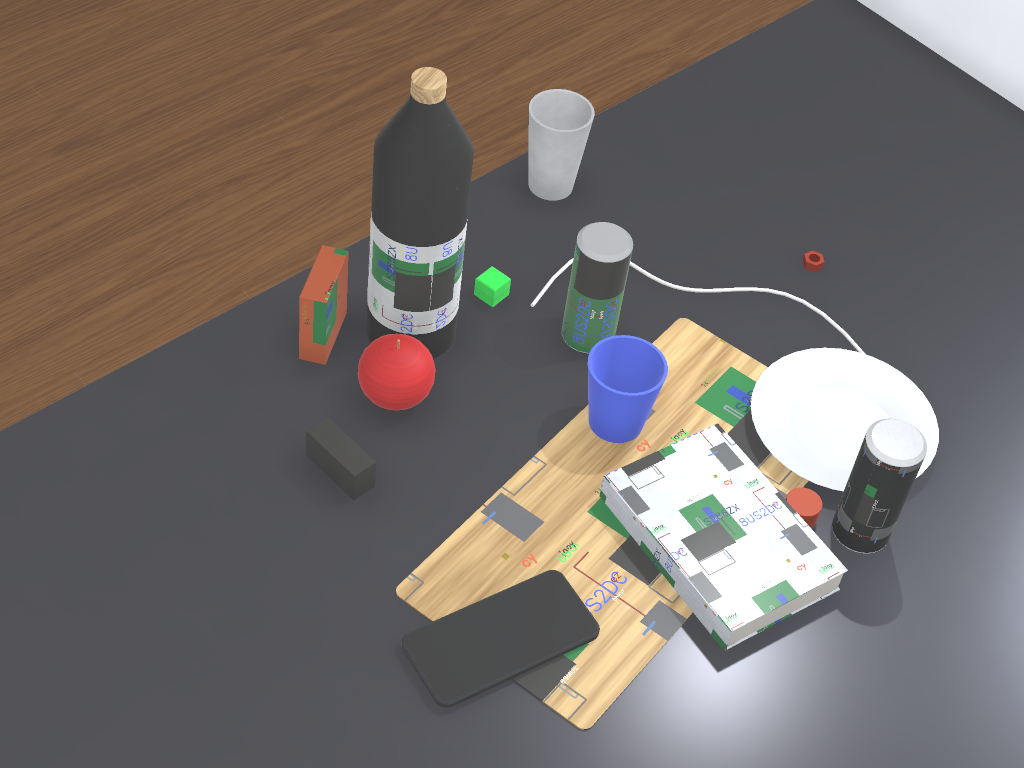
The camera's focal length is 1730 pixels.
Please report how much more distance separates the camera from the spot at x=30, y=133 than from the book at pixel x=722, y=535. Approximately 119 cm
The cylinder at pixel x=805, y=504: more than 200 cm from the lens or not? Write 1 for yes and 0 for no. 0
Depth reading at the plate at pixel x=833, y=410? Approximately 166 cm
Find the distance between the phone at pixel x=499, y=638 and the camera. Approximately 145 cm
